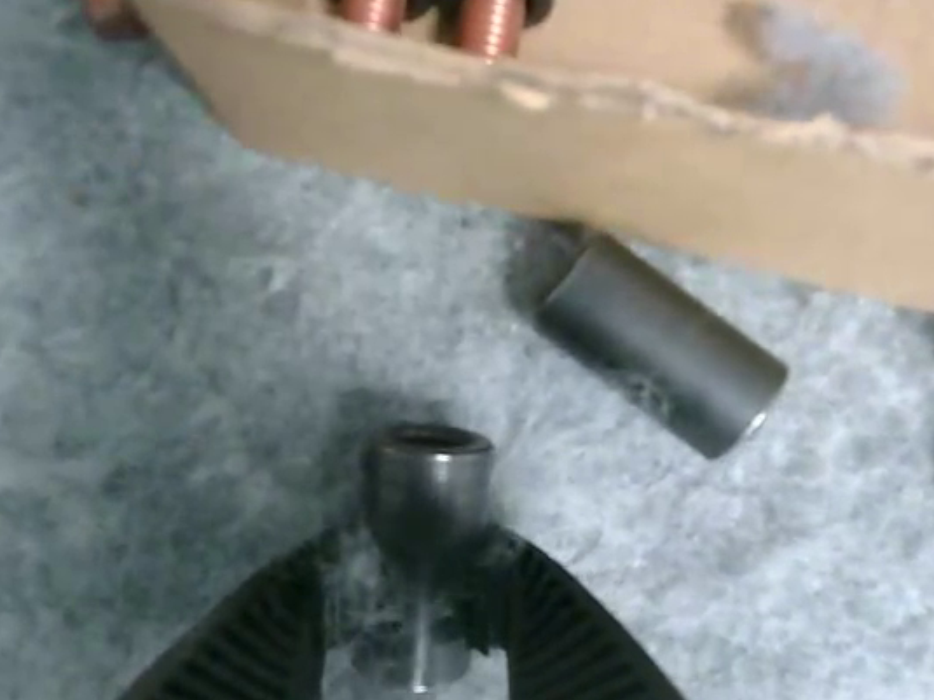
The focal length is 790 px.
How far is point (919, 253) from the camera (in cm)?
10.4
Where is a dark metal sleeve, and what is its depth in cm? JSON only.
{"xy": [676, 356], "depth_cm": 11.2}
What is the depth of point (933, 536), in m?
0.121
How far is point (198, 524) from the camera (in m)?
0.120
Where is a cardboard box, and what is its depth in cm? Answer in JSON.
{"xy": [638, 168], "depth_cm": 9.9}
